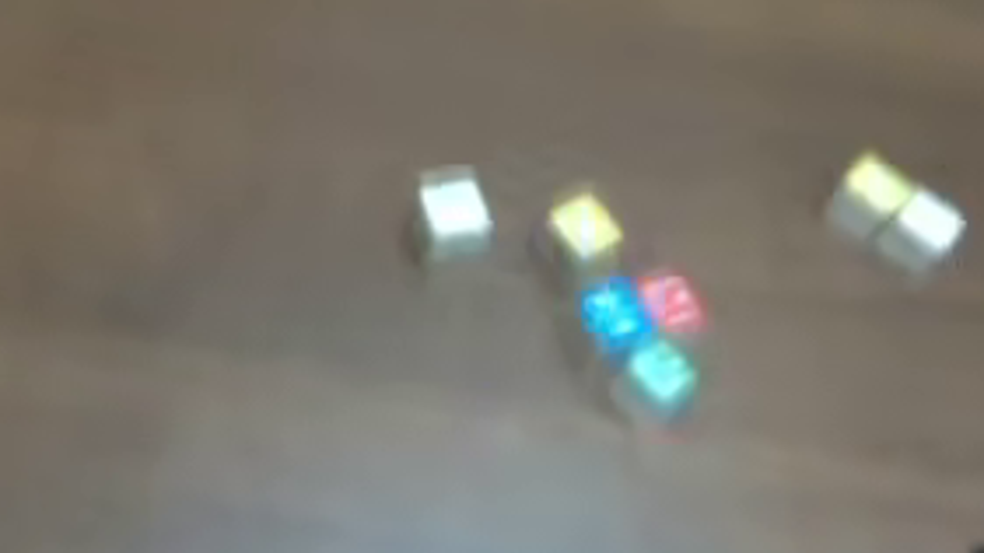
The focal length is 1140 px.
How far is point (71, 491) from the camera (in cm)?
49.0
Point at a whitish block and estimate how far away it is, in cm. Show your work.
Position in the image: (449, 201)
Opposite edges: (453, 169), (453, 257)
Apparent size = 257 - 169 = 88 px
Physical size ≈ 4.5 cm
Depth = focal length · physical size / apparent size = 1140 · 4.5 / 88 = 58.3 cm
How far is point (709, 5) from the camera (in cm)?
75.3
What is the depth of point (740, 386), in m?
0.581
